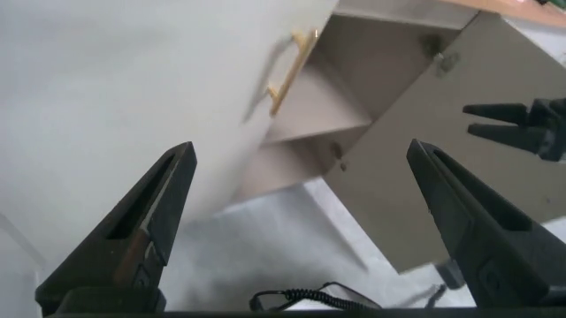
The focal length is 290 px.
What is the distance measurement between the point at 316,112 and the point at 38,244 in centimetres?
62.0

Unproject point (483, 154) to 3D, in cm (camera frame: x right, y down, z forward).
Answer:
(42.4, -1.9, 60.3)

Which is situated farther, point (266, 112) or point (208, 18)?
point (266, 112)

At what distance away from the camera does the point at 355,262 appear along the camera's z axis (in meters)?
0.997

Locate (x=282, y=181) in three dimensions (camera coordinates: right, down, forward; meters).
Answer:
(0.001, 0.056, 0.881)

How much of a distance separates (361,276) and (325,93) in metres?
0.628

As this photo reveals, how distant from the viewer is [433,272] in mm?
1104

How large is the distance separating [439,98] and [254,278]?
0.677m

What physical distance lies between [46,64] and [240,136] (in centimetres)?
30.5

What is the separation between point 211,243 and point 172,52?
64.8 centimetres

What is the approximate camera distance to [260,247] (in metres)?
0.896

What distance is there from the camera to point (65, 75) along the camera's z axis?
0.276 meters

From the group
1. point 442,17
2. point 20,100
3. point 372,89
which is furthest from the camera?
point 372,89

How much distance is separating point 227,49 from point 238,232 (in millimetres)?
661

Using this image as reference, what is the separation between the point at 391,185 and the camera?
2.632 feet

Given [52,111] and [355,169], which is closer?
[52,111]

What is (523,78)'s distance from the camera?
1.706 feet

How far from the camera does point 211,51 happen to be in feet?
1.074

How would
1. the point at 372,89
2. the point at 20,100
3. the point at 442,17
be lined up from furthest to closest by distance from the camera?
1. the point at 372,89
2. the point at 442,17
3. the point at 20,100

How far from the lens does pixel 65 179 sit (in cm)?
40.7

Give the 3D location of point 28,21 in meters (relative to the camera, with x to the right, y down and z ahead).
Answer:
(-0.197, -0.110, 0.222)

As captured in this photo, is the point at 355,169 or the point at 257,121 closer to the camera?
the point at 257,121

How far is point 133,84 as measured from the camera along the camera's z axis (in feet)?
1.053
